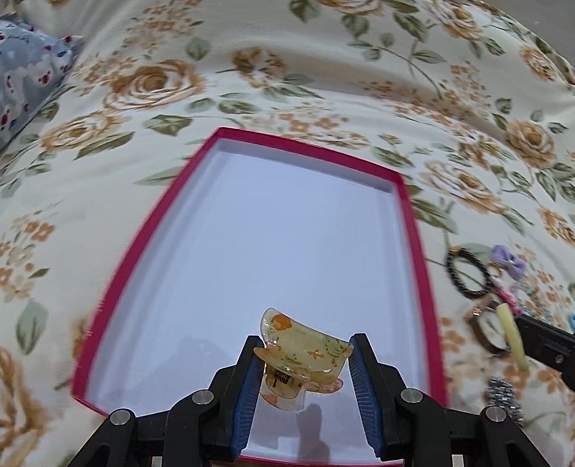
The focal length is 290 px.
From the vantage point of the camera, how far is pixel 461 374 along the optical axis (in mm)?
167

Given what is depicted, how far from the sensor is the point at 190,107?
413 millimetres

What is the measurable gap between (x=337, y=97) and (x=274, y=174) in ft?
0.953

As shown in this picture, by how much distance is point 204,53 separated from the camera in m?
0.427

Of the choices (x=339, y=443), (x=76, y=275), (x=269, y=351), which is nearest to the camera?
(x=269, y=351)

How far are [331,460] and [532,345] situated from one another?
5.14 inches

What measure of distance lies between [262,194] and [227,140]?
87mm

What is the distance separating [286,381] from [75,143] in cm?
44.8

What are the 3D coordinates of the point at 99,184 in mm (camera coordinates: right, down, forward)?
(-214, -62, 273)

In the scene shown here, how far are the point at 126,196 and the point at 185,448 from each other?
0.266m

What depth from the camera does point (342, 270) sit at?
0.224 meters

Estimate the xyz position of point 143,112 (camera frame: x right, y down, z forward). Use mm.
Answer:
(-232, -201, 393)

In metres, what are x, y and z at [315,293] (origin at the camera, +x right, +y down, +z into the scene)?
(0.021, 0.044, 0.205)

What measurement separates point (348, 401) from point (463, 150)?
51.5 cm

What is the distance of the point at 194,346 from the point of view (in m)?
0.161

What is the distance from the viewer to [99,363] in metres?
0.130

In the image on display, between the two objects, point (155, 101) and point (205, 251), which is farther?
point (155, 101)

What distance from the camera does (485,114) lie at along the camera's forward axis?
0.506 metres

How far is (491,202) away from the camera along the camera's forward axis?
0.353 metres

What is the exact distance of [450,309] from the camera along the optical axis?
8.36 inches

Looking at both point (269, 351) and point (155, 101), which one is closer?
point (269, 351)

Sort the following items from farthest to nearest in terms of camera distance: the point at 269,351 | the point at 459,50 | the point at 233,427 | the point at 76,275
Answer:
the point at 459,50
the point at 76,275
the point at 269,351
the point at 233,427
